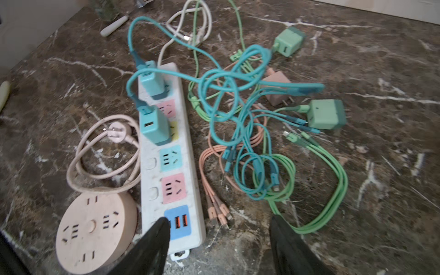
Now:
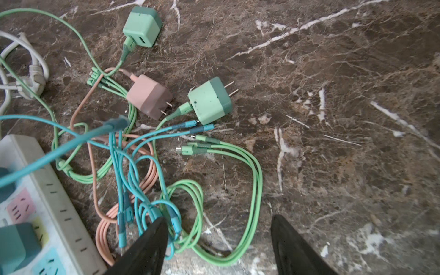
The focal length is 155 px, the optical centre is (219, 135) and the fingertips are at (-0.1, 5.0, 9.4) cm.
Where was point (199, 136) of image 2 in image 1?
[304, 133]
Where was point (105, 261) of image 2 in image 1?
[199, 176]
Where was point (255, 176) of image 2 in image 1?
[340, 184]
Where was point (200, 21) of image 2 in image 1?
[331, 57]
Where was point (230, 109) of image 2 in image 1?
[338, 127]
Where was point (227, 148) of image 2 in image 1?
[323, 153]
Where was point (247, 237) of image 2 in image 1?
[318, 222]
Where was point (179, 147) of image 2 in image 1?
[285, 132]
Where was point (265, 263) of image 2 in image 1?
[324, 252]
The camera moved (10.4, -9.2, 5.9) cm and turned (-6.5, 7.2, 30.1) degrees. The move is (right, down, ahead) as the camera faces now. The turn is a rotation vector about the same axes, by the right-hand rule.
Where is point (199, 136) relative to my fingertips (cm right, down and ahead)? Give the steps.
Match in image 1: (304, 133)
Lens distortion: small
Without the rotation = (304, 133) rotated by (6.5, -7.2, -30.1) degrees = (266, 80)
Disparity in x = 266 - 199 = 67 px
Pixels from centre = 266 - 219 = 47 px
Depth = (focal length * move right - pixels from centre * move ahead) / disparity = (155 * 10.4 - 47 * 5.9) / 67 = (1612 - 277.3) / 67 = 1334.7 / 67 = 19.9 cm
Right of the camera = (x - centre x) * depth / focal length = (199 - 219) * 19.9 / 155 = -2.6 cm
Down from the camera = (y - centre y) * depth / focal length = (136 - 135) * 19.9 / 155 = 0.1 cm
From the fingertips = (right, down, depth) - fingertips = (-2.6, 0.1, 19.9) - (-0.1, 5.0, 9.4) = (-2.5, -4.9, 10.5) cm
Between the fingers? no
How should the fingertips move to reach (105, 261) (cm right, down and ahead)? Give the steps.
Match in image 1: (199, 176)
Lens distortion: small
Without the rotation = (199, 176) rotated by (6.5, -7.2, -30.1) degrees = (199, 168)
Disparity in x = 199 - 105 = 94 px
Pixels from centre = 199 - 219 = -20 px
Depth = (focal length * move right - pixels from centre * move ahead) / disparity = (155 * 10.4 - (-20) * 5.9) / 94 = (1612 - (-118)) / 94 = 1730 / 94 = 18.4 cm
Right of the camera ≈ -13.6 cm
Down from the camera ≈ 14.1 cm
From the fingertips = (right, down, depth) - fingertips = (-13.6, 14.1, 18.4) - (-0.1, 5.0, 9.4) = (-13.5, 9.1, 9.0) cm
Between the fingers? no
